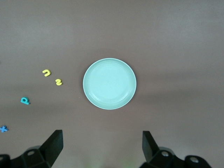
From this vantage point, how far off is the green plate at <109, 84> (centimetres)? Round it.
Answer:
52 centimeters
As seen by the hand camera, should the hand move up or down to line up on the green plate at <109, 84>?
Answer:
up
